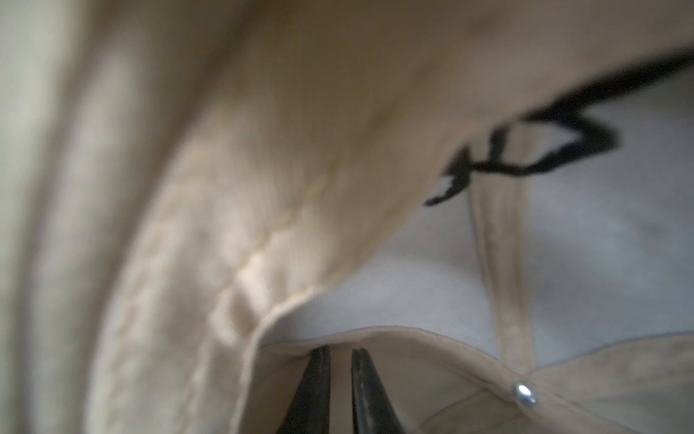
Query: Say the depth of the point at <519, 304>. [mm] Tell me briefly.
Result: Measured from the camera, the point at <519, 304> is 100 mm away.
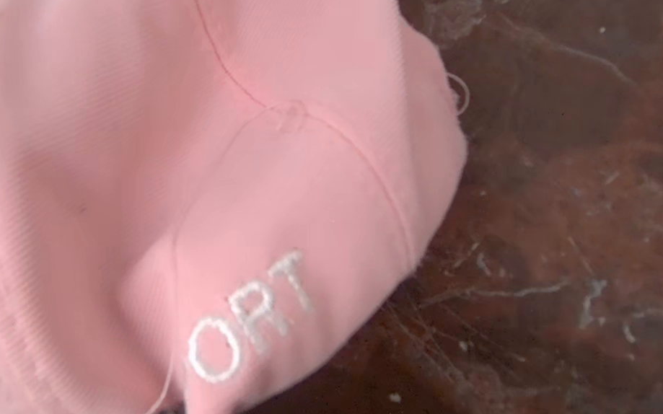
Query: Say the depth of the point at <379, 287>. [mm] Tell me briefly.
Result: Measured from the camera, the point at <379, 287> is 108 mm away.
